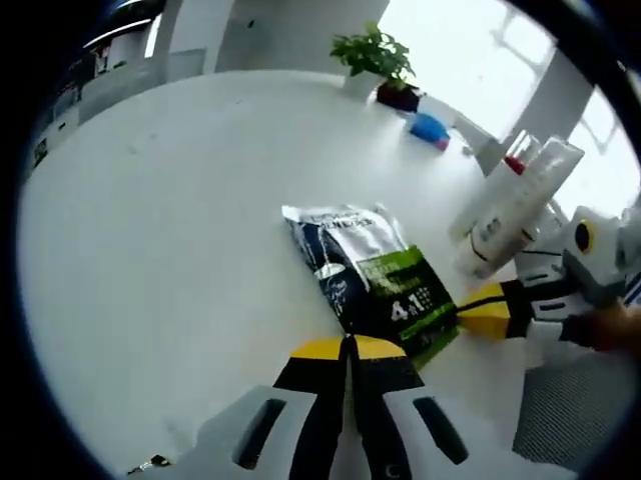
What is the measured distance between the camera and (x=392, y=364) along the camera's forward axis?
74 millimetres

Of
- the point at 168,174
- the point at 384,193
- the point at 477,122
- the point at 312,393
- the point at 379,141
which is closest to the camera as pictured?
the point at 312,393

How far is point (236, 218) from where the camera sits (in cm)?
15.9

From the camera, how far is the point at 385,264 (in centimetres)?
16.6

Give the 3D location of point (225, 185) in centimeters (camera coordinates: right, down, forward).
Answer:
(-11.2, -5.8, 17.8)

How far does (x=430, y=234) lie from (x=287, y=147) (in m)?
0.212

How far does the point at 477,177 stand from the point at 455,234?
43.1 centimetres

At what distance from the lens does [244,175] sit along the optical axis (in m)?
0.194

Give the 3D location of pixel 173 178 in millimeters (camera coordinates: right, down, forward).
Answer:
(-174, -70, 160)

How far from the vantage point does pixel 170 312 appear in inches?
3.81

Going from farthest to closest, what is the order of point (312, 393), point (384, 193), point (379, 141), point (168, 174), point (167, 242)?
point (379, 141)
point (384, 193)
point (168, 174)
point (167, 242)
point (312, 393)

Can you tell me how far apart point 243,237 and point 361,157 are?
22.2 cm

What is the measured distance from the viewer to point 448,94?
140.8 cm

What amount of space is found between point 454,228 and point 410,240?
3.37 inches

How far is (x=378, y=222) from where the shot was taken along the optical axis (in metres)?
0.196

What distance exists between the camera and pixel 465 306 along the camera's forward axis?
152 mm

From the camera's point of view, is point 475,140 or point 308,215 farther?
point 475,140

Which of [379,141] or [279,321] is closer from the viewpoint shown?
[279,321]

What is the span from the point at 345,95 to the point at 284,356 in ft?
2.710

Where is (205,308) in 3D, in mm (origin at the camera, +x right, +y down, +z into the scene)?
(-85, 39, 109)

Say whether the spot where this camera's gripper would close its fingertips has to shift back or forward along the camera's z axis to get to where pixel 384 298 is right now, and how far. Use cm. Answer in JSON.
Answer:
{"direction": "forward", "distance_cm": 2.4}

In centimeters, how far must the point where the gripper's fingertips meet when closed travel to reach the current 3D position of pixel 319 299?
2.5

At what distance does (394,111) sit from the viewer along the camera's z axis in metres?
0.728

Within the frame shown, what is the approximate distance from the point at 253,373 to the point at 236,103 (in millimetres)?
467

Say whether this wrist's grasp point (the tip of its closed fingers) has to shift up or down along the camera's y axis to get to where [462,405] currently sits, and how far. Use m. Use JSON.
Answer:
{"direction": "down", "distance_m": 0.079}

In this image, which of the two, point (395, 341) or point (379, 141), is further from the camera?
point (379, 141)

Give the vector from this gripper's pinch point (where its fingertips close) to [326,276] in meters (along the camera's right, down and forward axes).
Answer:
(-0.008, -0.029, 0.024)
